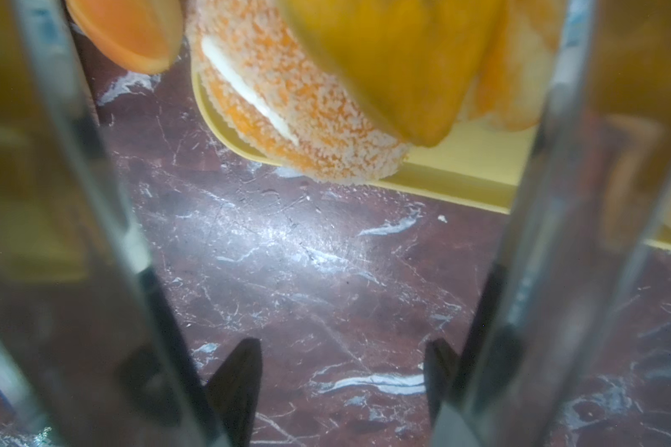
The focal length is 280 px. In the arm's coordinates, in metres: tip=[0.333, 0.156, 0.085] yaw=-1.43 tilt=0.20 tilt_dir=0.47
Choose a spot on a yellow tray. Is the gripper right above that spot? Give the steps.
Yellow tray: pixel (469, 171)
Going straight down, the gripper lands at: (351, 246)
Offset right in the image ≈ 0.060 m
Offset up in the image ≈ 0.045 m
Image right, in the arm's axes = (cos(yaw), sin(yaw)) = (cos(-1.43), sin(-1.43)) = (0.140, -0.990)
Image up, in the arm's axes = (-sin(yaw), cos(yaw)) = (0.990, 0.140)
Move = offset right × image right + offset up × image up = 0.060 × (0.140, -0.990) + 0.045 × (0.990, 0.140) = (0.053, -0.053) m
New position = tip + move = (0.333, 0.156) + (0.053, -0.053) = (0.386, 0.103) m
Distance to move = √(0.053² + (-0.053)²) = 0.075 m
Lined up (within 0.02 m)? 0.075 ≥ 0.02, so no
